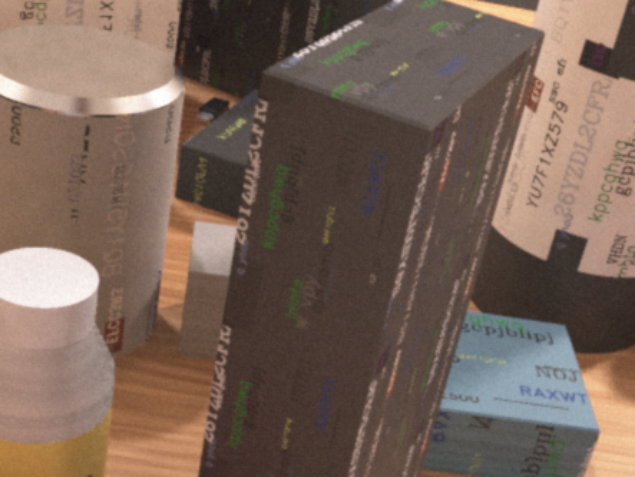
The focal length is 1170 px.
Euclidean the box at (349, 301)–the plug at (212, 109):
41 centimeters
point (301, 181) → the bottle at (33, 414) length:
11 centimeters
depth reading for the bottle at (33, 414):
31 centimeters
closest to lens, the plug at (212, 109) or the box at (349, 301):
the box
